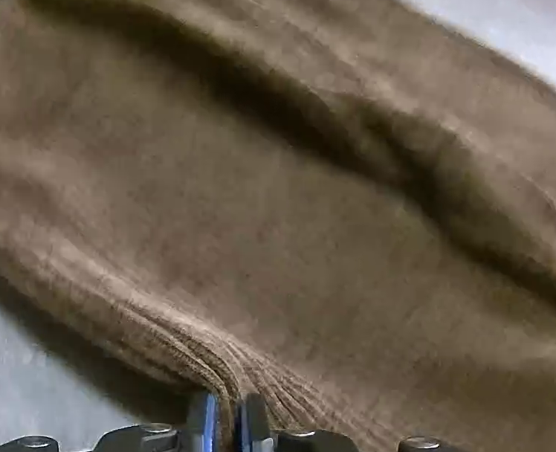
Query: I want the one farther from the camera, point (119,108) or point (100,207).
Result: Point (119,108)
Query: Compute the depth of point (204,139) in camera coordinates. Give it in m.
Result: 0.291 m
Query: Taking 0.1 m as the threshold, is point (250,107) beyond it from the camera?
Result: Yes
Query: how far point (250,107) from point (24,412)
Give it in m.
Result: 0.201 m
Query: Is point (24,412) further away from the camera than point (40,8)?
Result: No
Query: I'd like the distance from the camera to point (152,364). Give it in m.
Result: 0.165 m
